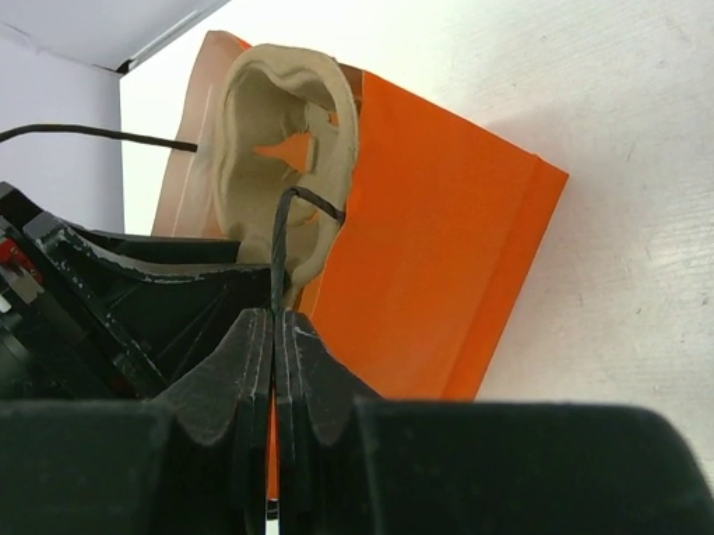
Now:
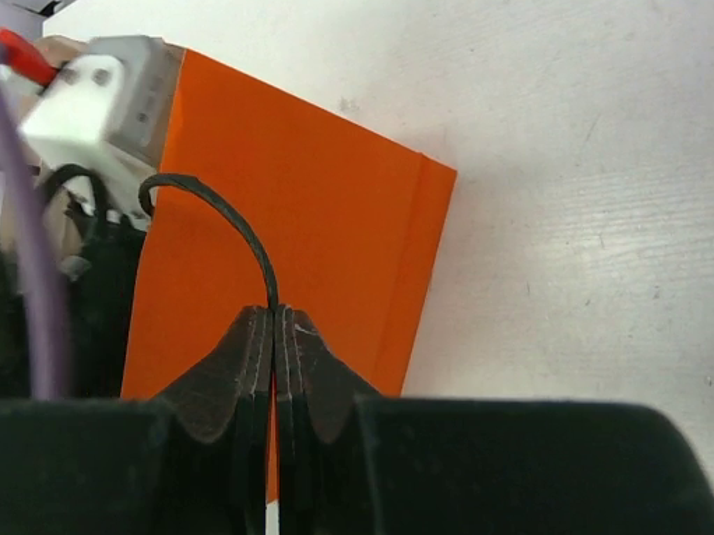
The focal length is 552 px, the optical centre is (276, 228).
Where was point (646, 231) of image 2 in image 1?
[690, 242]
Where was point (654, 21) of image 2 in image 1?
[683, 50]
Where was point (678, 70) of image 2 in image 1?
[709, 93]
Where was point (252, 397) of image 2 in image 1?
on the gripper
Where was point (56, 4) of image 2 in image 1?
[131, 62]
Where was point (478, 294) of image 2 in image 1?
[534, 307]
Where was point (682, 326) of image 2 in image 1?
out of view
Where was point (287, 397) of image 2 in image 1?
on the gripper
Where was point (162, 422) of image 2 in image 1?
on the gripper
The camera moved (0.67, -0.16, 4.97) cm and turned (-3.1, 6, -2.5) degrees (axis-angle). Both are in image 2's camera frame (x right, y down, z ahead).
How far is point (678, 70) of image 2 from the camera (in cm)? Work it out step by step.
Same point in image 1: (709, 93)
Lens distortion: small
Without the rotation = (709, 93) rotated by (3.1, -6, 2.5) degrees = (633, 89)
Shift in x = 633 − 678 = -45 px
Pixels from centre = 633 − 276 = 357 px
Depth = (focal length × move right − pixels from centre × move ahead) ÷ shift = (552 × 0.67 − 357 × 4.97) ÷ (-45) = (369.84 − 1774.29) ÷ (-45) = -1404.45 ÷ (-45) = 31.2 cm
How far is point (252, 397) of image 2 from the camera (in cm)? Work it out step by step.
Same point in image 1: it moves with the camera, so can't triangulate
Depth by eye ≈ 8.3 cm
